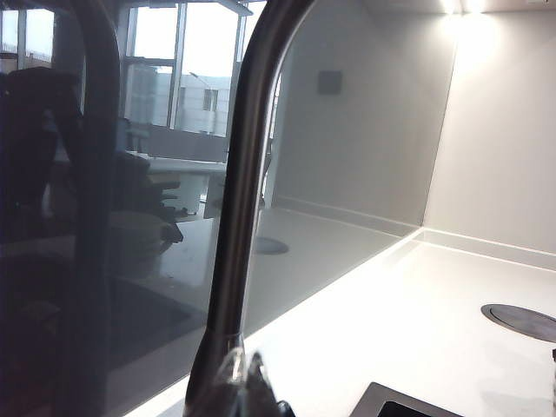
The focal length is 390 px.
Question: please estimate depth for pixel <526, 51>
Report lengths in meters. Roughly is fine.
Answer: I'd estimate 1.09 m.

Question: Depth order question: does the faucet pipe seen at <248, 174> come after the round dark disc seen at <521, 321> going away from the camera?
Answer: No.

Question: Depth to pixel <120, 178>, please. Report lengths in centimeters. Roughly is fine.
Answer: That's 27 cm.

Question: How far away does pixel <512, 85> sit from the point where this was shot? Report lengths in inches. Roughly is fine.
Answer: It's 44 in away.

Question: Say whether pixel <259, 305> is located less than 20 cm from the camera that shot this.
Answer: No.

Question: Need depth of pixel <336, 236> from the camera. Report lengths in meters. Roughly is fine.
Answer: Somewhere near 0.67 m.

